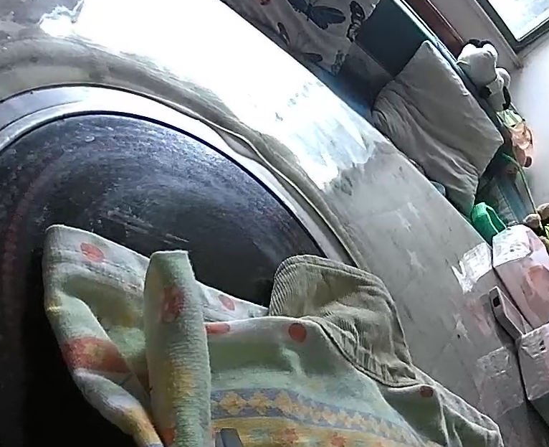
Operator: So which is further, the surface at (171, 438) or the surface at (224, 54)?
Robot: The surface at (224, 54)
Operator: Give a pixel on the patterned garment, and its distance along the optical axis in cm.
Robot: (297, 381), 19.7 cm
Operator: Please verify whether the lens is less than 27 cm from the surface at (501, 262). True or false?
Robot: False
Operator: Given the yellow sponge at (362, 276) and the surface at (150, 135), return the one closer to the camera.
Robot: The camera can't see the yellow sponge from here.
